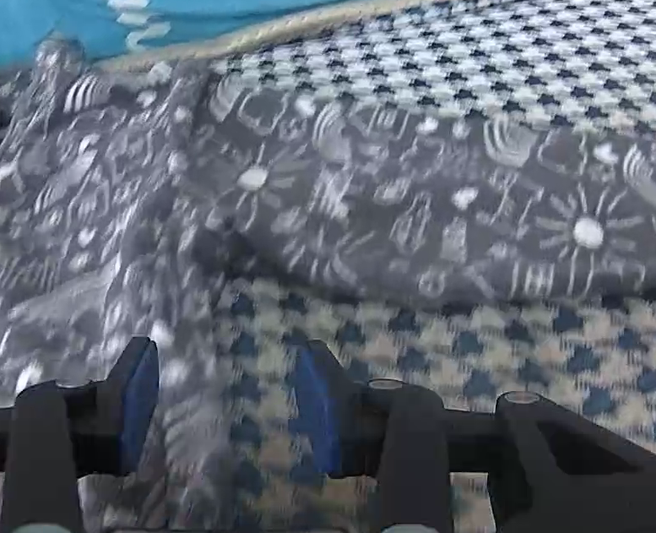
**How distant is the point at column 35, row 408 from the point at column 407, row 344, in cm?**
20.8cm

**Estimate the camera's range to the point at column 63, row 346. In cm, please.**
27.3cm

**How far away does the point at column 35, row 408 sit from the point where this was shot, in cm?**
8.1cm

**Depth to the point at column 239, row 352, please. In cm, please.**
28.1cm

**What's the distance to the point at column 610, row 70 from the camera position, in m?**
0.379m

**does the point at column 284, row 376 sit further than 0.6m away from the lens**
no

